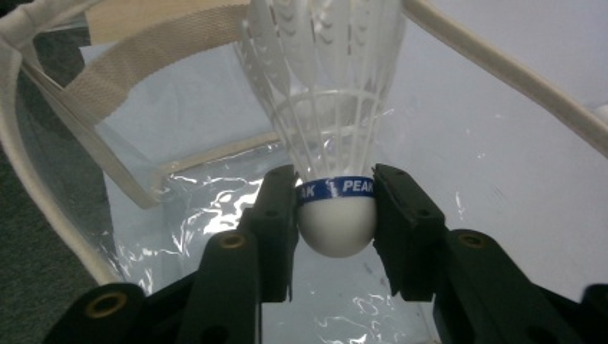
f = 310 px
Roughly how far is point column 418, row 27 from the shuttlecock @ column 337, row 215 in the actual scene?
distance from point column 418, row 27 to the shuttlecock @ column 337, row 215 is roughly 391 mm
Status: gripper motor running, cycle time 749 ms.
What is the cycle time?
The cycle time is 749 ms.
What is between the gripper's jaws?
A shuttlecock is between the gripper's jaws.
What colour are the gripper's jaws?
The gripper's jaws are black.
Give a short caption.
A robot gripper holds a white shuttlecock above a clear plastic bag with beige trim.
